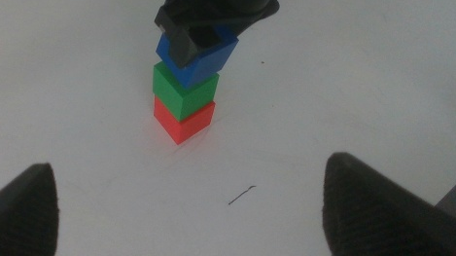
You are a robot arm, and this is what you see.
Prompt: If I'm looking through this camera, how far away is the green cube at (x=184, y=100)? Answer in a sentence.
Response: It's roughly 44.8 cm from the lens.

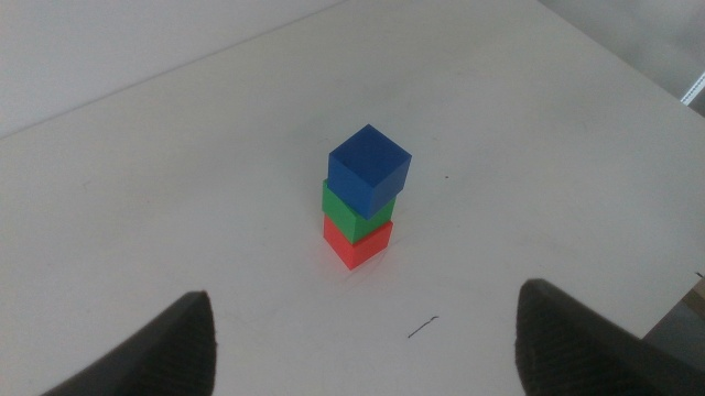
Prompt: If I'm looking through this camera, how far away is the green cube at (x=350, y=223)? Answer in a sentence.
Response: It's roughly 45.9 cm from the lens.

